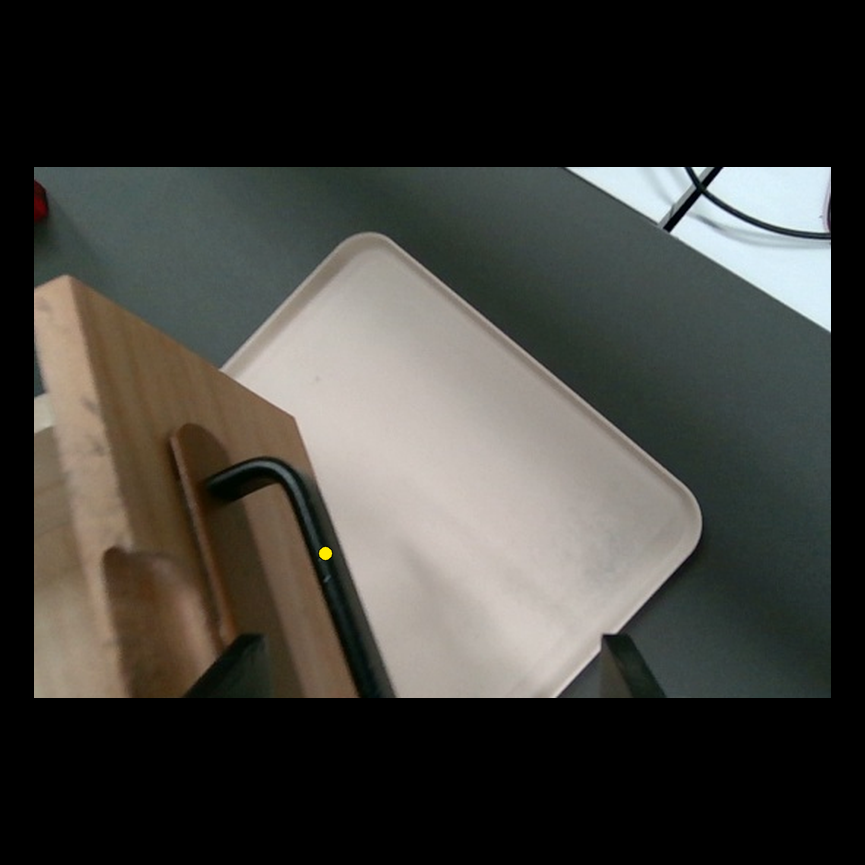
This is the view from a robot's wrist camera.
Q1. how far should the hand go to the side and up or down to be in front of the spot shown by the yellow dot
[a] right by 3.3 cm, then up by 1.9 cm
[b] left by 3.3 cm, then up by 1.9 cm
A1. b

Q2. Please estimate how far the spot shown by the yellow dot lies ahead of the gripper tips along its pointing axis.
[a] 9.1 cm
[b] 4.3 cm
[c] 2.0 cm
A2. c

